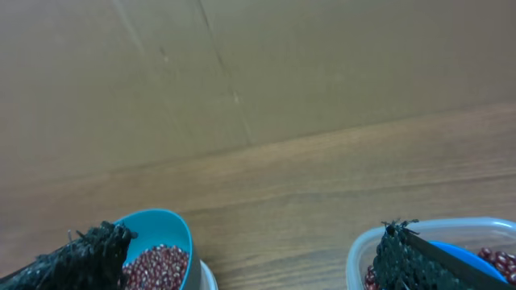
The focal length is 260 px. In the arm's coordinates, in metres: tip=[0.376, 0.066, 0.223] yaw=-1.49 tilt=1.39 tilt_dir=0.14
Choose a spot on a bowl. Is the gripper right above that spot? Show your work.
Bowl: pixel (470, 233)
Going straight down, the gripper lands: below the image
Error right in the image ≈ 0.153 m
Error up in the image ≈ 0.089 m
Image right, in the arm's axes = (cos(yaw), sin(yaw)) = (cos(-1.49), sin(-1.49)) = (0.081, -0.997)
Image up, in the arm's axes = (-sin(yaw), cos(yaw)) = (0.997, 0.081)
Move = error right × image right + error up × image up = 0.153 × (0.081, -0.997) + 0.089 × (0.997, 0.081) = (0.101, -0.145) m
Target = tip + move = (0.376, 0.066) + (0.101, -0.145) = (0.477, -0.079) m
Length of the move = √(0.101² + (-0.145)²) = 0.177 m
Lined up (within 0.02 m)? 0.177 ≥ 0.02, so no
